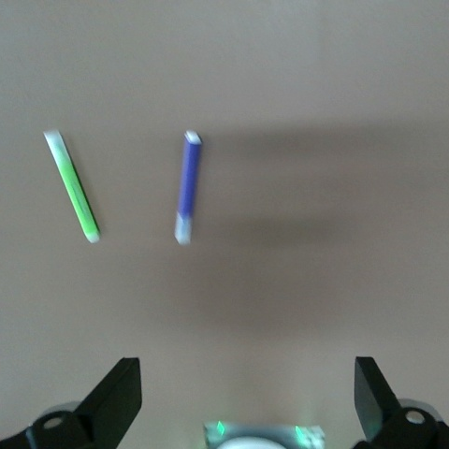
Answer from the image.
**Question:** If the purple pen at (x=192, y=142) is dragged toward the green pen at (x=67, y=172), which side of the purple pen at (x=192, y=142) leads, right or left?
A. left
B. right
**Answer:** A

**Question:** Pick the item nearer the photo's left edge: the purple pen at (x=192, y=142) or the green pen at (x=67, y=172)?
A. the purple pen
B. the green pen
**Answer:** B

